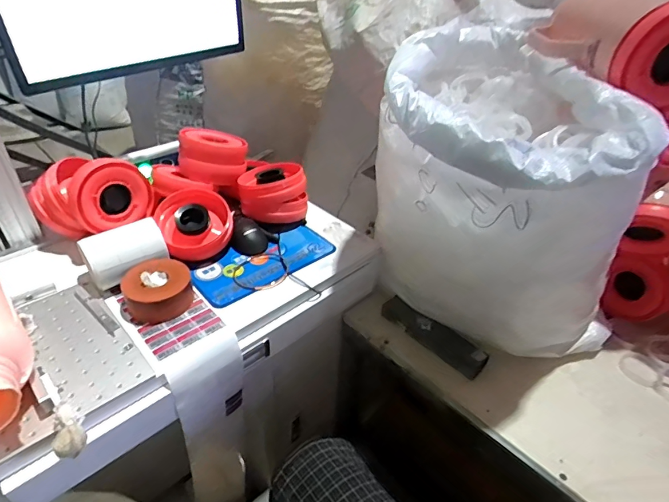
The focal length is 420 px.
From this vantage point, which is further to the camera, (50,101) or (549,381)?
(50,101)

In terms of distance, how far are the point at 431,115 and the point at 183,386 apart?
1.554 feet

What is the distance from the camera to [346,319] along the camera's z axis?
32.13 inches

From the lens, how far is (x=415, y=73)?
0.616 metres

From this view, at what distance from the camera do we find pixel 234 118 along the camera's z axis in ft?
5.672

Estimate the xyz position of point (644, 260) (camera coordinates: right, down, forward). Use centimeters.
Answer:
(60.3, 1.8, 84.9)

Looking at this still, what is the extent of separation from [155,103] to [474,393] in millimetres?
2009

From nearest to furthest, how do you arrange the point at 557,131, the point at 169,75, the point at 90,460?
1. the point at 90,460
2. the point at 557,131
3. the point at 169,75

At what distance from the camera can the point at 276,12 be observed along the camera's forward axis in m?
1.495

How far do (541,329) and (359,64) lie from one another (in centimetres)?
70.9

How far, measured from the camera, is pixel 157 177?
2.633 feet

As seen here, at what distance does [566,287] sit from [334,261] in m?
0.369

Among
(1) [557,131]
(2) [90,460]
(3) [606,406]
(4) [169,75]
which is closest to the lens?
(2) [90,460]

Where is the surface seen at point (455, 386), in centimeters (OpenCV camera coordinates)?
(20.3, 22.8, 71.8)

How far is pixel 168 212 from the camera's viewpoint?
0.717 m

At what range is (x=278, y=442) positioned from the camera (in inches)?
35.49

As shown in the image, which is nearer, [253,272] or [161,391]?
[161,391]

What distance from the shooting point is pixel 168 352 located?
1.869 feet

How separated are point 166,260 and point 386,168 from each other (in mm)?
376

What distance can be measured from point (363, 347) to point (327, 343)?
7.2cm

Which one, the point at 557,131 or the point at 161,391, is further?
the point at 557,131

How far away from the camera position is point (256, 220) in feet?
2.704

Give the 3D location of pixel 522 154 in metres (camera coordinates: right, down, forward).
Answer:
(0.216, -0.111, 0.499)
